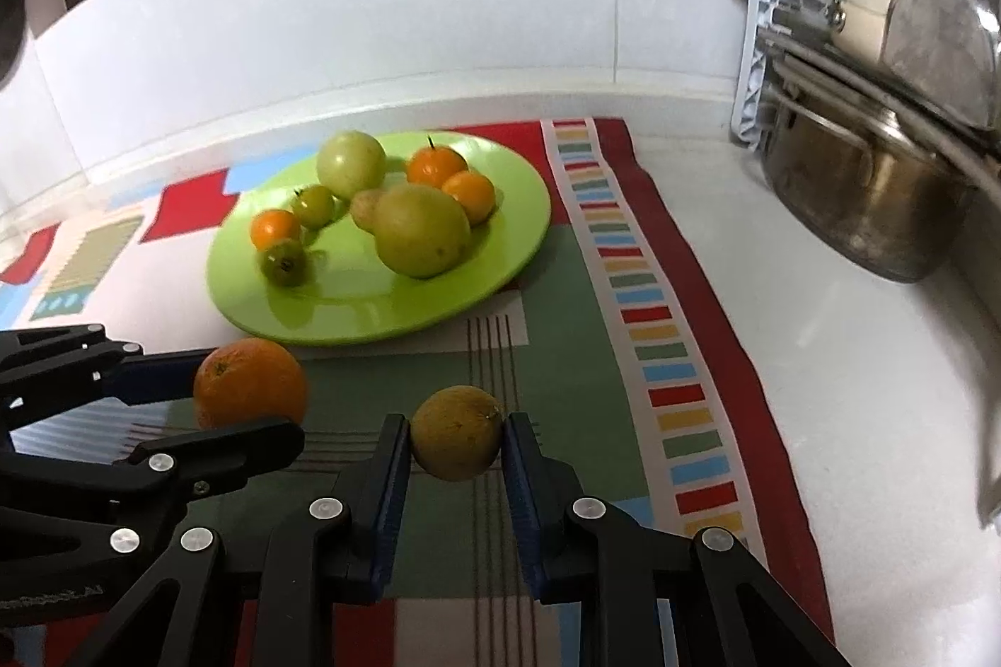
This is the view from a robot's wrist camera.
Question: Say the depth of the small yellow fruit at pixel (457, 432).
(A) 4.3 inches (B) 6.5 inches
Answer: (A) 4.3 inches

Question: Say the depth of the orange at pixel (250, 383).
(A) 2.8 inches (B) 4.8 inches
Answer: (B) 4.8 inches

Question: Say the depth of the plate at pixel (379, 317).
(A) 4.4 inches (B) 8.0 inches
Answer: (B) 8.0 inches

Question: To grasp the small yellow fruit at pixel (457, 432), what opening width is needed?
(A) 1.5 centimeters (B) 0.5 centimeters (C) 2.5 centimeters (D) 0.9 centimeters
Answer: (C) 2.5 centimeters

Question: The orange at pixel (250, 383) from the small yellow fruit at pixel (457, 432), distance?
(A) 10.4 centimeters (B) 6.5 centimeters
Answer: (B) 6.5 centimeters

